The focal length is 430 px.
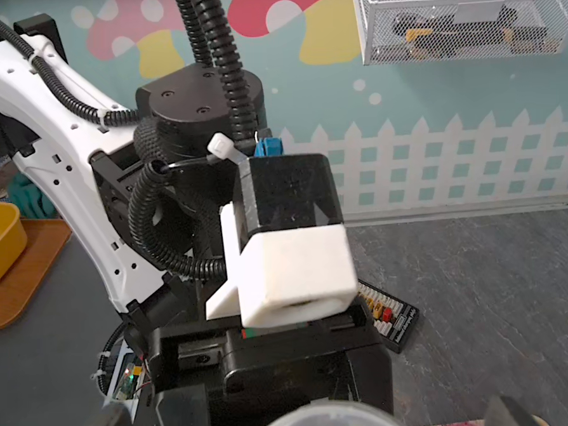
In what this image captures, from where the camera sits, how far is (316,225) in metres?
0.129

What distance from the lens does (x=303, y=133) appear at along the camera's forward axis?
74.9cm

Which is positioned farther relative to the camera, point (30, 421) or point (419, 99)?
point (419, 99)

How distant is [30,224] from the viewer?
2.715 feet

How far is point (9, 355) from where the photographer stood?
2.091ft

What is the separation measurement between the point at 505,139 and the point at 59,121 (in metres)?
0.727

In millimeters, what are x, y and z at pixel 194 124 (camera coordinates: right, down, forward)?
(-40, -38, 192)

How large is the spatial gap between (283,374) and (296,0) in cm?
55.5

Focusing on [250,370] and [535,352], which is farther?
[535,352]

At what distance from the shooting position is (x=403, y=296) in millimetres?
652

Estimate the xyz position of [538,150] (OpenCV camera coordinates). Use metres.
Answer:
(0.480, -0.110, 0.777)

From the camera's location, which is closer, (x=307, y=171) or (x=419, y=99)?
(x=307, y=171)

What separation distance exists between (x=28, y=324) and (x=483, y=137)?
807 millimetres

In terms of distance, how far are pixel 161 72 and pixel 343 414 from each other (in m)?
0.657

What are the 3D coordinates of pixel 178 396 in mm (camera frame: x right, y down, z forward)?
(-39, 64, 164)

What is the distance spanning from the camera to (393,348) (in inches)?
23.06

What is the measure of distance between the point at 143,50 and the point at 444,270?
57.2 cm

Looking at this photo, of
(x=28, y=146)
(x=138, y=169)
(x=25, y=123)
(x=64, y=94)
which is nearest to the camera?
(x=138, y=169)

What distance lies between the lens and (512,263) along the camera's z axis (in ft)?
2.220

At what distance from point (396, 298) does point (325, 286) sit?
1.783ft

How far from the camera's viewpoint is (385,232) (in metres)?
0.753

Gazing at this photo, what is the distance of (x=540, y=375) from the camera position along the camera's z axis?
1.786 ft

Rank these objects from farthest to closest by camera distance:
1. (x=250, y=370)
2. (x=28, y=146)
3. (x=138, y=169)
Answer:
(x=28, y=146) > (x=138, y=169) > (x=250, y=370)
